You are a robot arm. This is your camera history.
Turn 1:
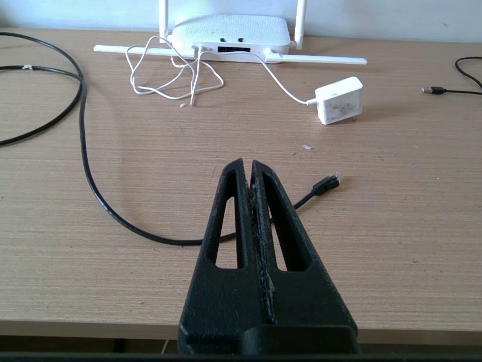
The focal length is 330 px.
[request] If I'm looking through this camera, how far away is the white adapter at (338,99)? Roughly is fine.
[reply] 442 mm.
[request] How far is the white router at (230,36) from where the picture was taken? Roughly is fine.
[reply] 574 mm.
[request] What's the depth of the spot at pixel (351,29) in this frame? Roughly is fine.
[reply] 660 mm.
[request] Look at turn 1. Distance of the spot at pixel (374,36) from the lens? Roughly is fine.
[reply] 670 mm.
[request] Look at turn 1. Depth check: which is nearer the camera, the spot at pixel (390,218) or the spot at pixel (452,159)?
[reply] The spot at pixel (390,218).
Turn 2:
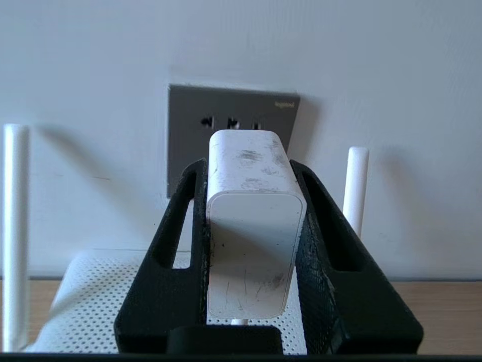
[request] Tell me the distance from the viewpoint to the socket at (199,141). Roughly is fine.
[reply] 241 mm.
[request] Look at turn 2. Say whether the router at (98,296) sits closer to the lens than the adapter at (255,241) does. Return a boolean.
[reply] False
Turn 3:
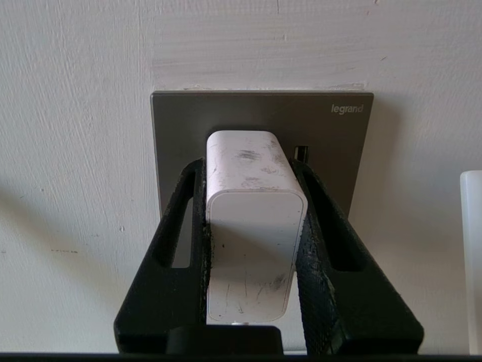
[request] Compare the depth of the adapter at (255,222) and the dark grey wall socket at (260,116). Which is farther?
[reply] The dark grey wall socket.
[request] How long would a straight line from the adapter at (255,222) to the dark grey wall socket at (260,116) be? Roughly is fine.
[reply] 55 mm.
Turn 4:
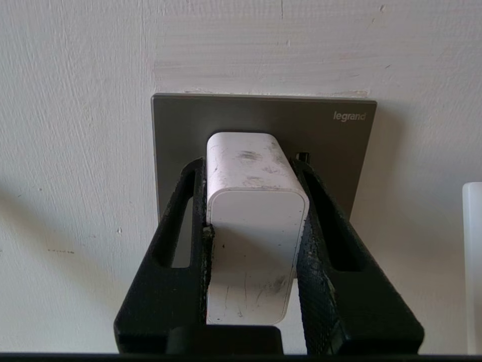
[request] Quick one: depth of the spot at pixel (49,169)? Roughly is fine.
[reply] 145 mm.
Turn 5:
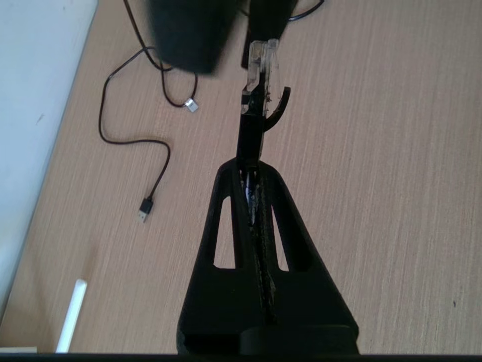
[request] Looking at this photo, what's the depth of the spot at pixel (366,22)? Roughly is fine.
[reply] 393 mm.
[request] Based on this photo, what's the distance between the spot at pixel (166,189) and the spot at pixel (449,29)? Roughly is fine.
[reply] 366 mm.
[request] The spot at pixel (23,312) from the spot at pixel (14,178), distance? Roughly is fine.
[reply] 190 mm.
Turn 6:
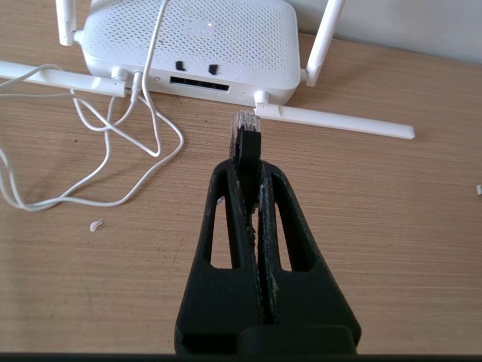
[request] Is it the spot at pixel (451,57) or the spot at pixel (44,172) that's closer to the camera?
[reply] The spot at pixel (44,172).
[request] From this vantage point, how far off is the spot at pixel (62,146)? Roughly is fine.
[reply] 286 mm.
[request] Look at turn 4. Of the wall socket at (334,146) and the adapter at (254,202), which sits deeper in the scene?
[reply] The wall socket.
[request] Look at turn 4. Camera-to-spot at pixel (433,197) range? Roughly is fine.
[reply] 169 mm.
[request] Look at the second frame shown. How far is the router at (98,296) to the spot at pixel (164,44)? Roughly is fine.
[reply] 209 mm.
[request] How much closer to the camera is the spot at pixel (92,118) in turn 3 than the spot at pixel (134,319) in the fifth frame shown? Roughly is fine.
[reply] 251 mm.
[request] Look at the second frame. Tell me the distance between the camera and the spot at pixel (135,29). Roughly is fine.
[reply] 204 mm.
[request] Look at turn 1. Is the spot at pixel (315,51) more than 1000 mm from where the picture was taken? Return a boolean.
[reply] False
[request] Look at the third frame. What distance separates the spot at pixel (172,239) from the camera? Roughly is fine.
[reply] 88 mm.
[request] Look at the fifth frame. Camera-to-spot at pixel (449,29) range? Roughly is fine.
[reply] 365 mm.
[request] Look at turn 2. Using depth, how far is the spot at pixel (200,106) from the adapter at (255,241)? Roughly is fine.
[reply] 148 mm.
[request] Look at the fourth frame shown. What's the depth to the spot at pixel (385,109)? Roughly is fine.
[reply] 149 mm.
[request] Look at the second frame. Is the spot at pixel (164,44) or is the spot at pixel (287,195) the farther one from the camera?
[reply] The spot at pixel (164,44).
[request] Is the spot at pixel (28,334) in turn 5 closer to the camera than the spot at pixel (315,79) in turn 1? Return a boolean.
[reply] True
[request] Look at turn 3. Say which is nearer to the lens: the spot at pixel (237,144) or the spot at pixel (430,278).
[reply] The spot at pixel (237,144).
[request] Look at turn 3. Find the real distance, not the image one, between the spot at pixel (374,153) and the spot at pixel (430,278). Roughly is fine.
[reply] 90 mm.
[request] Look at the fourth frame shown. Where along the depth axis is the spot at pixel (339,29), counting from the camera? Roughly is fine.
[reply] 137 mm.
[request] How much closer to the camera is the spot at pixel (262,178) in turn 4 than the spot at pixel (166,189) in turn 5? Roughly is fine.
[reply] 318 mm.
